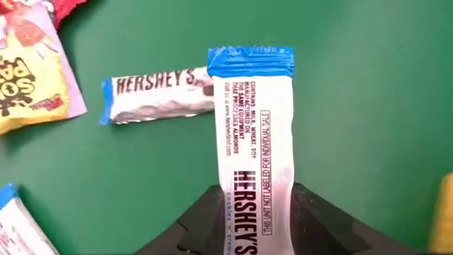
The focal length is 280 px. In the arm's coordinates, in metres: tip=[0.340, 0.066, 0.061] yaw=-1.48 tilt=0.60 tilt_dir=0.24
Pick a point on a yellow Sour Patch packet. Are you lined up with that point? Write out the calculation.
Yellow Sour Patch packet: at (7, 72)
Where the gripper would land if it went straight down: (254, 203)
Offset right in the picture ~ -0.155 m
Offset up in the picture ~ 0.084 m
Picture right, in the arm's axes = (cos(yaw), sin(yaw)) = (cos(-1.48), sin(-1.48)) = (0.091, -0.996)
Picture up, in the arm's axes = (-sin(yaw), cos(yaw)) = (0.996, 0.091)
Move = offset right * picture right + offset up * picture up = -0.155 * (0.091, -0.996) + 0.084 * (0.996, 0.091) = (0.070, 0.162) m
Goal = tip + move = (0.340, 0.066) + (0.070, 0.162) = (0.410, 0.228) m
Length of the move = sqrt(0.070**2 + 0.162**2) = 0.176 m
Lined up (within 0.02 m)? 0.176 >= 0.02, so no
